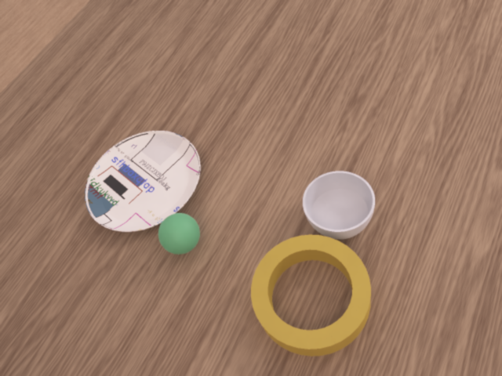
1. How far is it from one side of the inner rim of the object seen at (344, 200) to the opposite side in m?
0.066 metres
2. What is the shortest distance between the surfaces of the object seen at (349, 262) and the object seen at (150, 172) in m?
0.119 metres
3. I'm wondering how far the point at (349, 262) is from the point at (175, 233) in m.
0.171 metres
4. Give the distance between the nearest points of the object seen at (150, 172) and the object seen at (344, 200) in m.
0.127 metres
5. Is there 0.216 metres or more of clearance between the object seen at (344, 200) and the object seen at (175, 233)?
no
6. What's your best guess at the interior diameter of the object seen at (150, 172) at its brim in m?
0.142 metres
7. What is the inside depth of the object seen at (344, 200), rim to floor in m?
0.024 metres
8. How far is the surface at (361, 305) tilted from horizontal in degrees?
0°
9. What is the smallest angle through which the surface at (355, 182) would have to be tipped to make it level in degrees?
82°
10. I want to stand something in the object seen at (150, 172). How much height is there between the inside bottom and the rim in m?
0.009 metres
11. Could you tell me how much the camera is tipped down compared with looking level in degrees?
54°
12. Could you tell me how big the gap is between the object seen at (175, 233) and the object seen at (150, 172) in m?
0.011 metres
